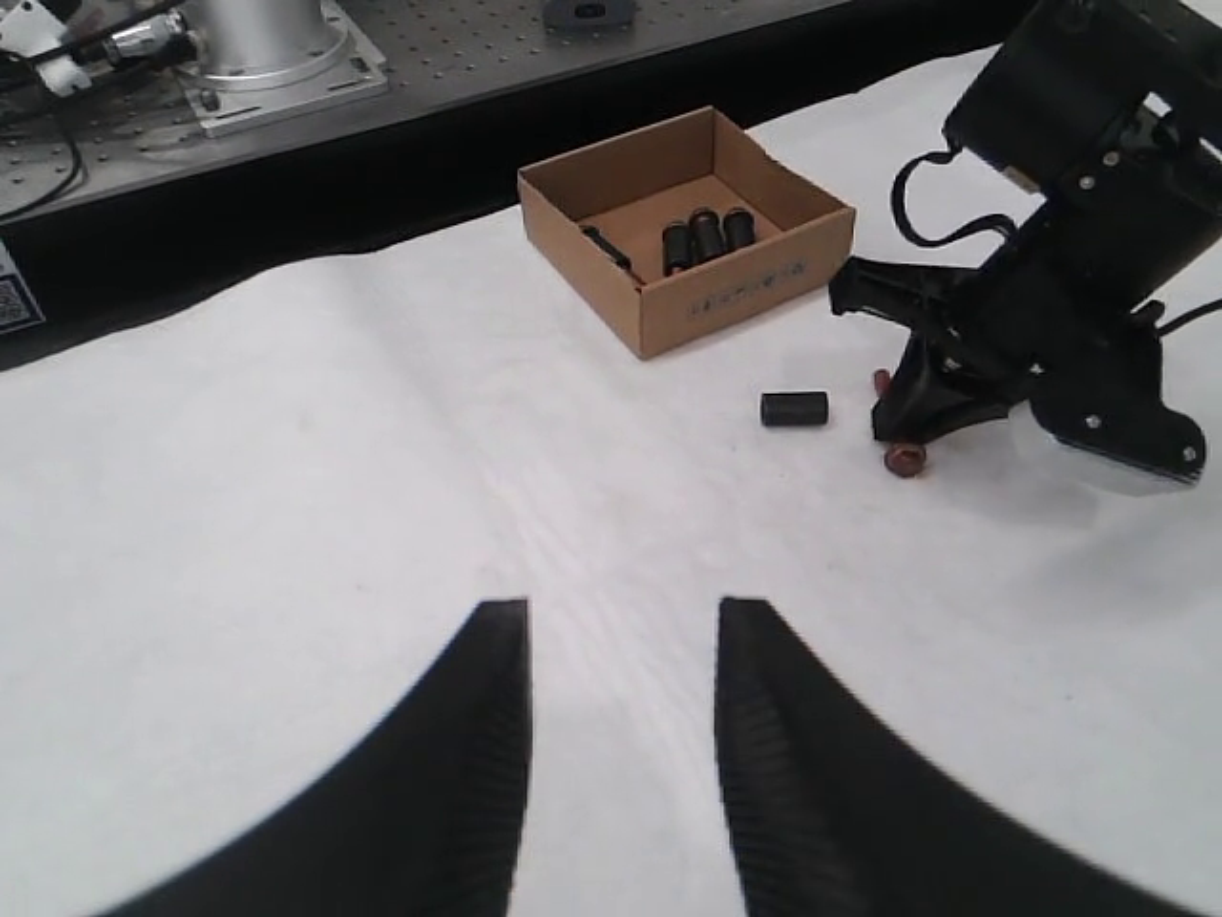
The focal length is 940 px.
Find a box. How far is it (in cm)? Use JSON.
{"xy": [634, 182], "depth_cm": 62.0}
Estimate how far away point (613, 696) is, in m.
0.387
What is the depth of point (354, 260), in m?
0.587
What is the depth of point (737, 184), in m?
0.628
